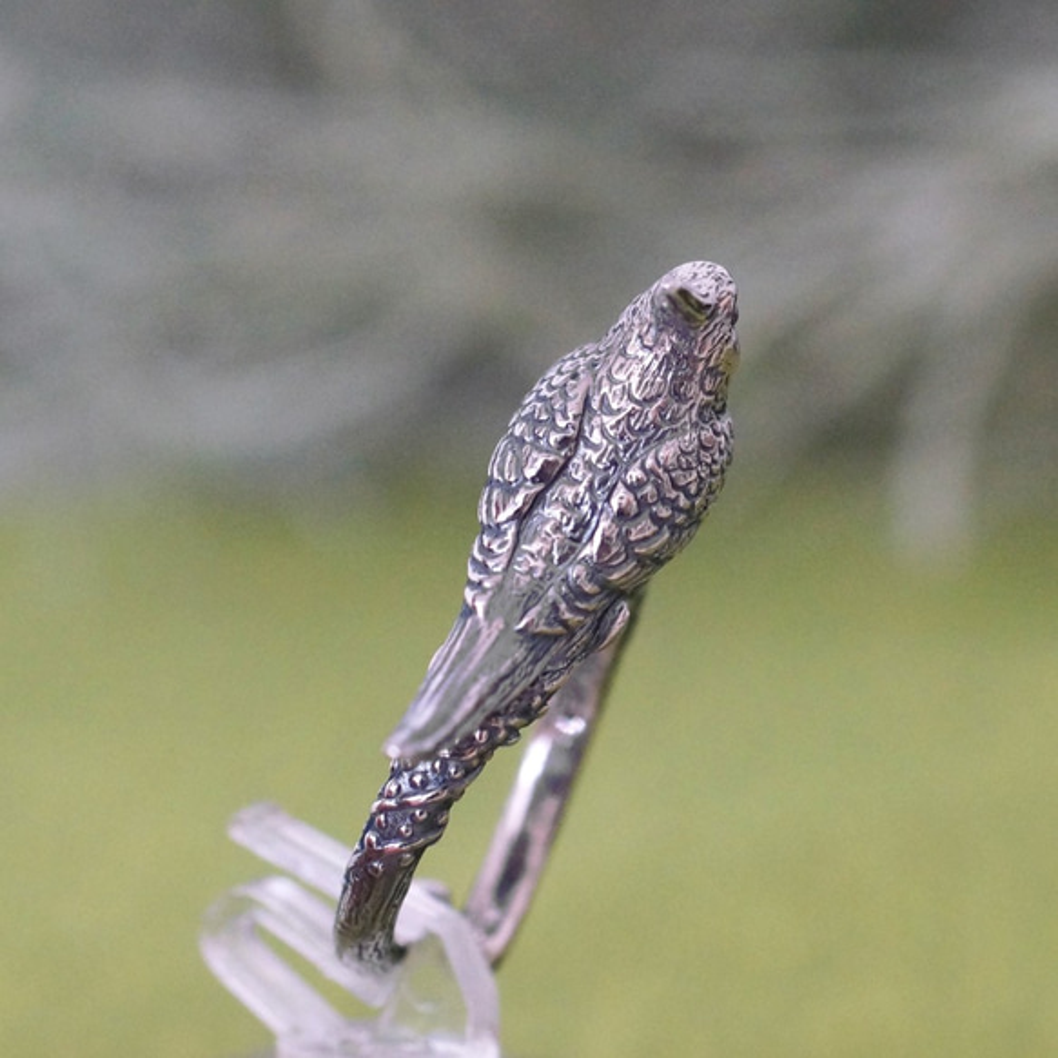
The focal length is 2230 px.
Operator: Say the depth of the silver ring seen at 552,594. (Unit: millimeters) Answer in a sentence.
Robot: Seen from the camera, the silver ring seen at 552,594 lies at a depth of 68mm.
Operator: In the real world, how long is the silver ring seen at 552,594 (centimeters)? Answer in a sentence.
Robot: In real life, the silver ring seen at 552,594 is about 2.4cm long.
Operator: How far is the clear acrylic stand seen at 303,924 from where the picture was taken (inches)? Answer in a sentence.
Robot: The clear acrylic stand seen at 303,924 sits 3.2in from the camera.
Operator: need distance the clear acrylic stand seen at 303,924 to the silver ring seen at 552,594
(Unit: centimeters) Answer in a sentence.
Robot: A straight line from the clear acrylic stand seen at 303,924 to the silver ring seen at 552,594 would be 2.0cm long.
